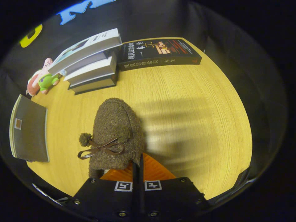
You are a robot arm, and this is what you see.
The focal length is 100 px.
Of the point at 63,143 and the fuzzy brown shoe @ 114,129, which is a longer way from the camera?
Looks like the point at 63,143.

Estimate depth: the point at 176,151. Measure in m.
The camera is 0.177 m from the point at 176,151.

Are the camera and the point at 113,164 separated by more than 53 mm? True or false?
true

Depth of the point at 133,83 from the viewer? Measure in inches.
Approximately 10.5 in.

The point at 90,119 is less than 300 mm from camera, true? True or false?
true

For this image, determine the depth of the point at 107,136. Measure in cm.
Roughly 11.8 cm.

